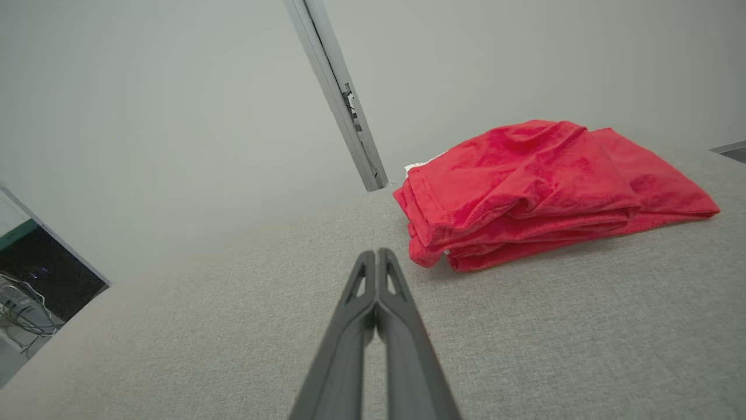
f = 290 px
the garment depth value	0.222 metres
